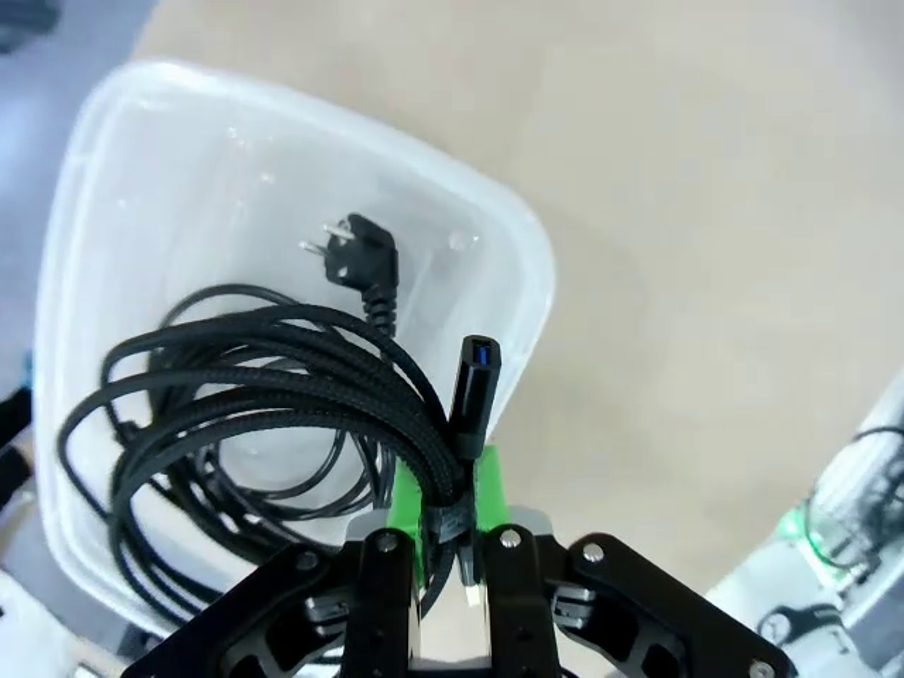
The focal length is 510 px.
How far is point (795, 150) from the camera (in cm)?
25.2
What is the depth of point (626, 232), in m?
0.280
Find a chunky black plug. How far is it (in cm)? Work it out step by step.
Position in the image: (359, 254)
Endpoints: (349, 287), (395, 244)
Size in the image = sqrt((395 - 349)^2 + (287 - 244)^2) = 63 px
True size: about 3.1 cm
Depth = focal length * true size / size in the image = 510 * 3.1 / 63 = 25.1 cm
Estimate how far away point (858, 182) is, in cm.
25.3
